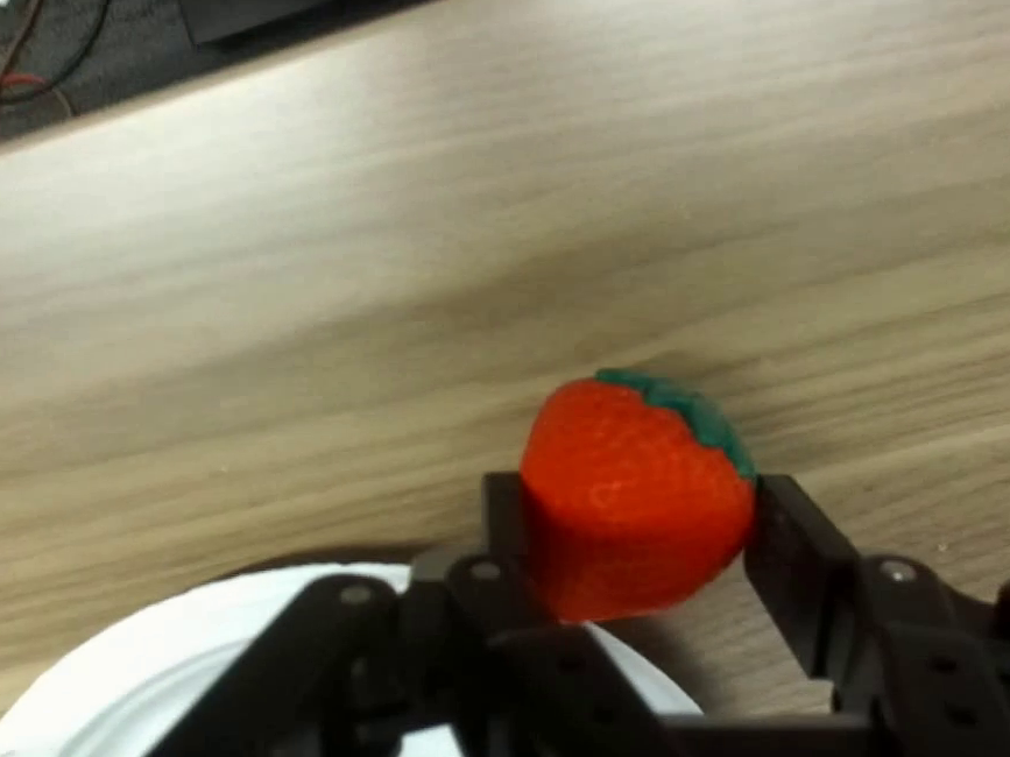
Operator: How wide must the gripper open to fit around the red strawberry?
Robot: ~0.042 metres.
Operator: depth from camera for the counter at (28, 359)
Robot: ~0.202 metres.
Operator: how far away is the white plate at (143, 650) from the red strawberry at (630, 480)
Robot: ~0.125 metres.
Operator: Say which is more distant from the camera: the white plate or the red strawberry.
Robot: The white plate.
